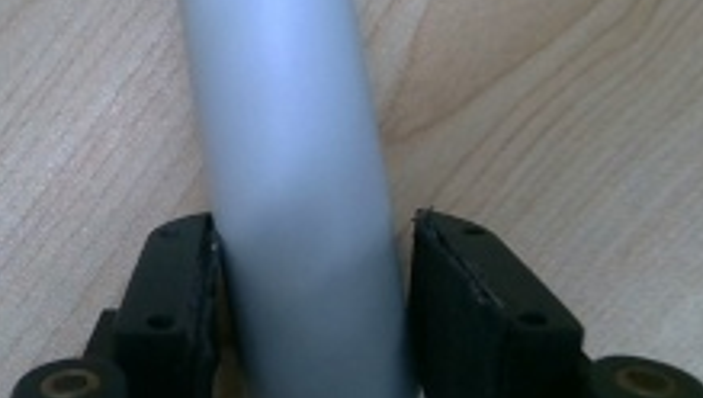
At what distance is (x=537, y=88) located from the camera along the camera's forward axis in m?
0.119

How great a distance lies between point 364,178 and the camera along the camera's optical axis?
0.086m

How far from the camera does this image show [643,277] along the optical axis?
122 millimetres

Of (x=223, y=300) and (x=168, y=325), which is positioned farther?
(x=223, y=300)

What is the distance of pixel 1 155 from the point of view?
0.103 metres

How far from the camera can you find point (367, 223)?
0.086m

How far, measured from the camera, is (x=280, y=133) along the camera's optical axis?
8.2cm

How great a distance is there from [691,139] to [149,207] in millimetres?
89

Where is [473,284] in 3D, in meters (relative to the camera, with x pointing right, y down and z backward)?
(0.013, 0.009, -0.079)

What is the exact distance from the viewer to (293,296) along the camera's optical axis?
83mm

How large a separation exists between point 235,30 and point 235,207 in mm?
21

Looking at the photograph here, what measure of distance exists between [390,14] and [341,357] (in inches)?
2.27

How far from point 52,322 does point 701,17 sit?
116mm

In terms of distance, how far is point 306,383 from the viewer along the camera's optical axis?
0.083 m

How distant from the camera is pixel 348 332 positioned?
0.084m

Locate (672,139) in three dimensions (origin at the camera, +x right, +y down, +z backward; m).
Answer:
(0.051, -0.009, -0.123)

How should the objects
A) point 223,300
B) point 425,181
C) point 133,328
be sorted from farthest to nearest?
point 425,181 > point 223,300 > point 133,328

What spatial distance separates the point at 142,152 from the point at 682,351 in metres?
0.094

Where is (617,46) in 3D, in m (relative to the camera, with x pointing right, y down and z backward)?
(0.042, -0.024, -0.122)

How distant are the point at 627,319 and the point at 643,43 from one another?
4.5cm

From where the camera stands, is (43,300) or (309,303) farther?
(43,300)

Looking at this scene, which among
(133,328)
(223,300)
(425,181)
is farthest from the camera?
(425,181)
